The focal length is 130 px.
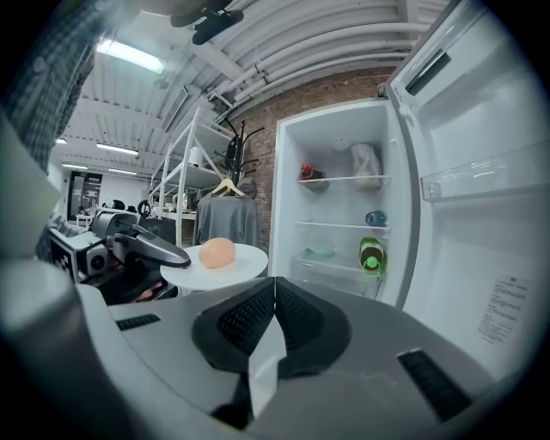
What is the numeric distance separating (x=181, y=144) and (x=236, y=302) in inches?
73.61

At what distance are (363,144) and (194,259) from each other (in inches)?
30.24

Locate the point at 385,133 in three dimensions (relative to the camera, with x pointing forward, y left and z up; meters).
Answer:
(0.372, -0.434, 0.336)

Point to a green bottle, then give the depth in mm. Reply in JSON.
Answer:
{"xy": [371, 255], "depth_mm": 412}

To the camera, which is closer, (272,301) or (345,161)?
(272,301)

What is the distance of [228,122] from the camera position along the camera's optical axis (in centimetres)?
73.7

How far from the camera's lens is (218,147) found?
1422 millimetres

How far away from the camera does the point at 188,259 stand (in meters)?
0.151

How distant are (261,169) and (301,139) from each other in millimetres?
796

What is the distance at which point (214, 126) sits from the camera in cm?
110.4

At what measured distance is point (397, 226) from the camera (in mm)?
353

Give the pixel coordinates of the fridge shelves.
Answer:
(344, 226)

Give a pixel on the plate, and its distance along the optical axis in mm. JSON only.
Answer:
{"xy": [242, 260], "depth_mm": 185}

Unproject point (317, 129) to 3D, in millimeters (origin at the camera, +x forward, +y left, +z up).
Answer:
(498, -183, 392)

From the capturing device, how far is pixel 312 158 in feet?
2.450

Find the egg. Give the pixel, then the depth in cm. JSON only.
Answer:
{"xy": [216, 252], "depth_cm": 15.9}

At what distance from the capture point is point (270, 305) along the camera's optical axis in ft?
0.316

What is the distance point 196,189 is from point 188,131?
1.069m

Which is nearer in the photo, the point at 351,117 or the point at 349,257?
the point at 351,117

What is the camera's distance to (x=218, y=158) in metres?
1.712

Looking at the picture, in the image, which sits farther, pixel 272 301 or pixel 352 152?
pixel 352 152
